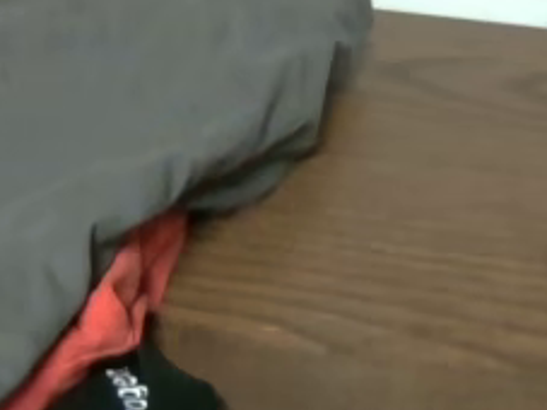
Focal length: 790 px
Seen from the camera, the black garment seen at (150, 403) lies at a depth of 10.5 inches.
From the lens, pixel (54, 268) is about 10.8 inches away.
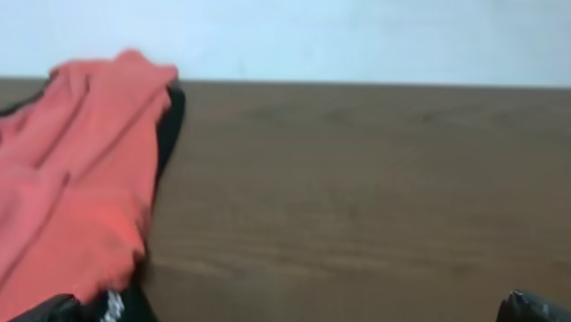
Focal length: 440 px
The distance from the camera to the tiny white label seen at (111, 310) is 10.0 inches.
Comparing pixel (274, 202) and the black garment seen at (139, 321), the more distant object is pixel (274, 202).
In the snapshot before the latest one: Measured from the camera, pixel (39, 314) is 10.3 inches away.
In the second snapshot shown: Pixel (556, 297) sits 11.9 inches from the camera.
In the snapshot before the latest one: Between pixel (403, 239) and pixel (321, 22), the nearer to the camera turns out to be pixel (403, 239).
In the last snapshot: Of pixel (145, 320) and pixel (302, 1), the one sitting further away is pixel (302, 1).
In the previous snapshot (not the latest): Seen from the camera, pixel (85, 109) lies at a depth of 15.3 inches.
